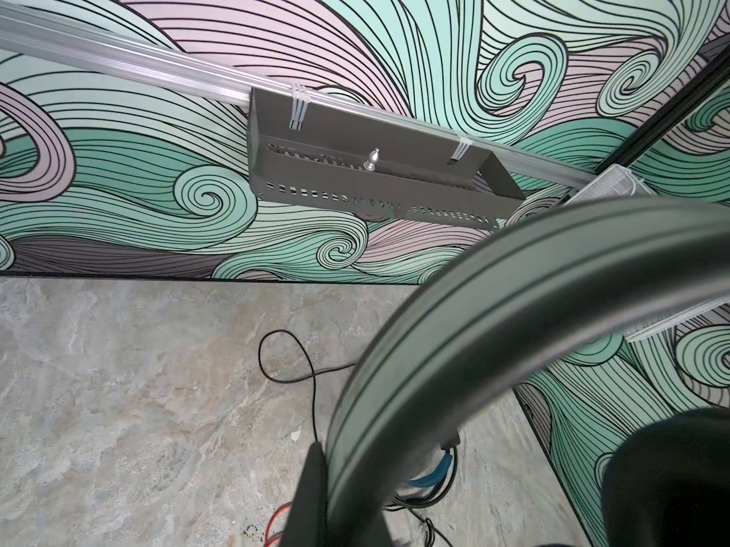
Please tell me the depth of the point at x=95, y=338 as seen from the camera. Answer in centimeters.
47.1 cm
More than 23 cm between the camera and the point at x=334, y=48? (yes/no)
yes
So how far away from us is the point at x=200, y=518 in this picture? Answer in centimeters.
40.5 cm
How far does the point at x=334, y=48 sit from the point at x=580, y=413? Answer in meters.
0.845 m
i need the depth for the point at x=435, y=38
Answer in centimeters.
42.8 cm
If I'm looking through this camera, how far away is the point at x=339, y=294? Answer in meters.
0.749 m
